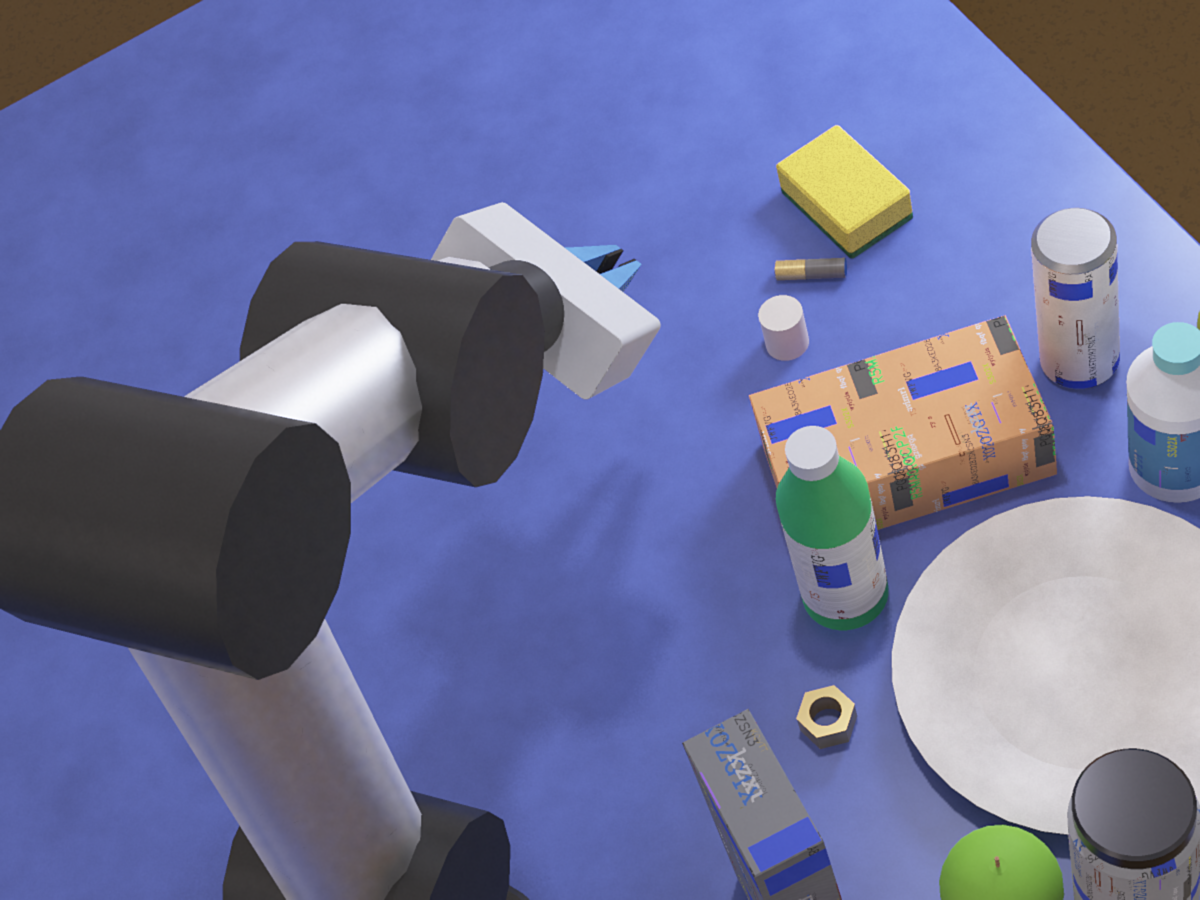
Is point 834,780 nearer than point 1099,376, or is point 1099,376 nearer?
point 834,780

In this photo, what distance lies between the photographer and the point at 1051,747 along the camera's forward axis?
1.31 metres

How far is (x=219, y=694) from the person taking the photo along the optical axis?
3.071 ft

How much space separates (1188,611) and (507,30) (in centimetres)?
75.1

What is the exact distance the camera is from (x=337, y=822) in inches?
40.71

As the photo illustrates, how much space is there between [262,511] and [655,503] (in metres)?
0.64

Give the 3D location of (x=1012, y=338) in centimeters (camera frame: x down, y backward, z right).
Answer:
(-7.3, -141.8, 27.0)

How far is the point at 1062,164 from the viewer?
1565mm

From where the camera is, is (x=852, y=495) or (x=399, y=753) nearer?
(x=852, y=495)

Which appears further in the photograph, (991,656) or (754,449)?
(754,449)

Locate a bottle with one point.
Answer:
(1166, 415)

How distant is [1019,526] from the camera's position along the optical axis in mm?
1388

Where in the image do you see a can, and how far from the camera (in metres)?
(1076,297), 1.369 metres

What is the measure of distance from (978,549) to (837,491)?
15.0cm

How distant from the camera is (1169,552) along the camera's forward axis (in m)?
1.36

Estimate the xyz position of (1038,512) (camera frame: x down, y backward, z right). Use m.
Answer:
(0.040, -1.389, 0.281)

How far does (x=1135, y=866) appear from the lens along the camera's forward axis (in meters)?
1.12

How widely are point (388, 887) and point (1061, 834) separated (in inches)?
16.77

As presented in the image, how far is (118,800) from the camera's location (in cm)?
143.7
